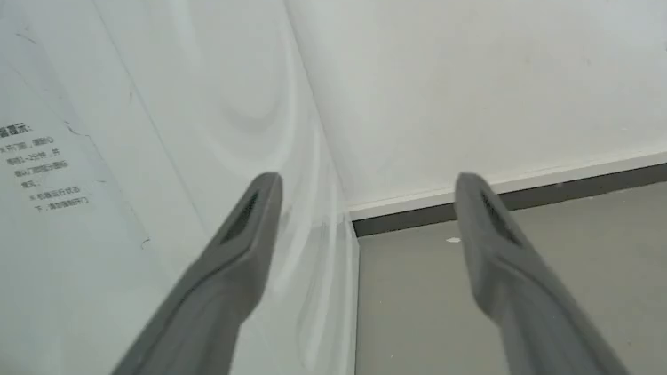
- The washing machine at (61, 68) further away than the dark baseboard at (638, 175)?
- No
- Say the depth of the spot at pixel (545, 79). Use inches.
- 26.7 inches
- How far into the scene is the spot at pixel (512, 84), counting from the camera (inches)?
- 27.0 inches
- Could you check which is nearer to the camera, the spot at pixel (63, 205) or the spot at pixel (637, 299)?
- The spot at pixel (63, 205)
